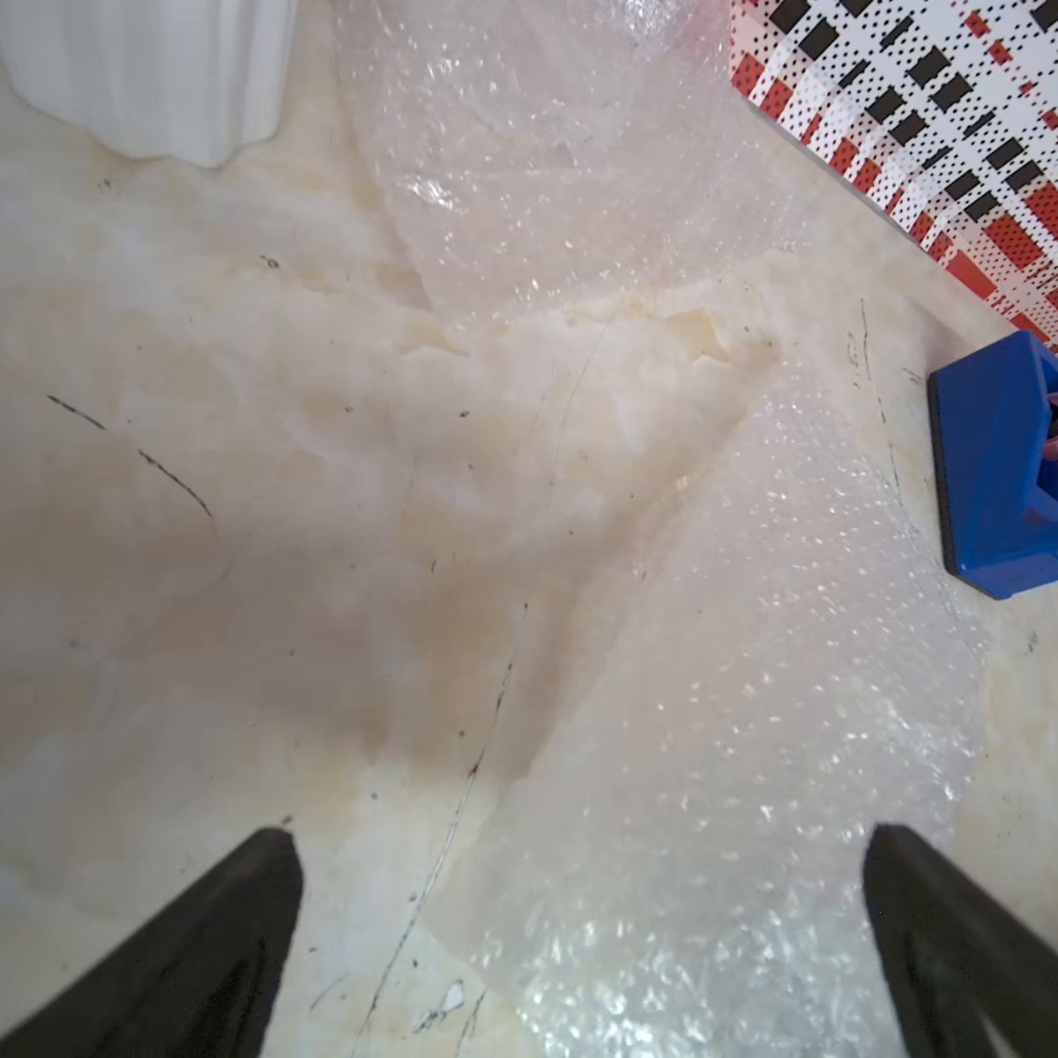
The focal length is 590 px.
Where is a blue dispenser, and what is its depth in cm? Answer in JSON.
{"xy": [1013, 545], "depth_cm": 35.4}
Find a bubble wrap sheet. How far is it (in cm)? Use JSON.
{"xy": [519, 207], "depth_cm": 25.8}
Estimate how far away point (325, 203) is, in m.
0.210
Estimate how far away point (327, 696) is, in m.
0.170
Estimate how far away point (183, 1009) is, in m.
0.073
